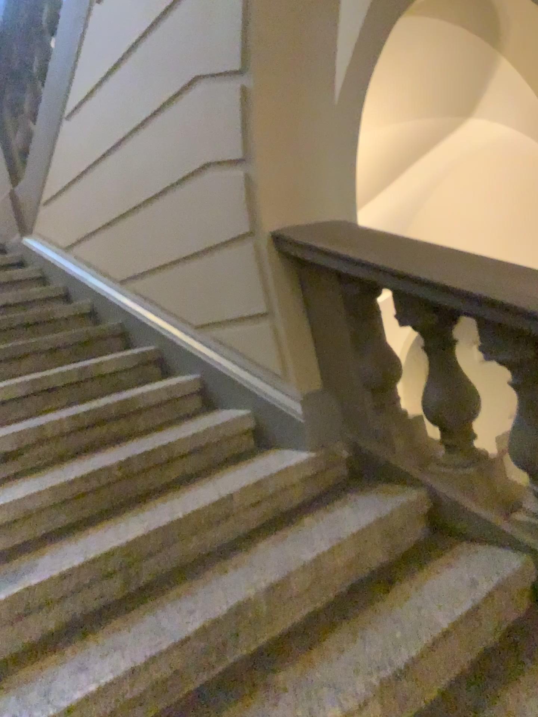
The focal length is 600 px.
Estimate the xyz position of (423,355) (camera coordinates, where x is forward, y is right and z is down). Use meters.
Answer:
(1.91, 0.50, 0.02)

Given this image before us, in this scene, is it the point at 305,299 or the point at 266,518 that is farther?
the point at 305,299

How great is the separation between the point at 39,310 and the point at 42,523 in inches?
69.2

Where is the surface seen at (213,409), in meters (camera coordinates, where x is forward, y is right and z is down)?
(2.58, -0.23, 0.25)

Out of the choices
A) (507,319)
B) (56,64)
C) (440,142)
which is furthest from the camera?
(440,142)

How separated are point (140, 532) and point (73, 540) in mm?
218

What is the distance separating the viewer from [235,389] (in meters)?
2.44

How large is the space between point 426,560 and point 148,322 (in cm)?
170

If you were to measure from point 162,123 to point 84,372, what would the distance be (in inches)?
44.2

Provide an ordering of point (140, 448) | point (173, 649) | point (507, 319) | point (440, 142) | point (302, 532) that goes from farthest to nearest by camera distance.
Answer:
point (440, 142) → point (140, 448) → point (302, 532) → point (507, 319) → point (173, 649)

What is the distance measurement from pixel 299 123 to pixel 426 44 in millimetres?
2038

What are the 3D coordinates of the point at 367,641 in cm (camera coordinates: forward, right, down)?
(145, 24, 70)

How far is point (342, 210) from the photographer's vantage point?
2.37m

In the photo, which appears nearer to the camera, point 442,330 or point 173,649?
point 173,649

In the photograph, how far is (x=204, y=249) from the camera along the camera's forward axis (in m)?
2.46

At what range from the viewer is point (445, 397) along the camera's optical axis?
188cm

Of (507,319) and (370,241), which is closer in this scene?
(507,319)

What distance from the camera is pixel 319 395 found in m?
2.21

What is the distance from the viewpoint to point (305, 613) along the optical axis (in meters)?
1.64

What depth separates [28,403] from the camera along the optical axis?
2469 mm

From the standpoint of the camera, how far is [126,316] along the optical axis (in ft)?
9.92

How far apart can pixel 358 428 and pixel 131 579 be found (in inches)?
36.5

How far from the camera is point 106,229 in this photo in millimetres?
3135
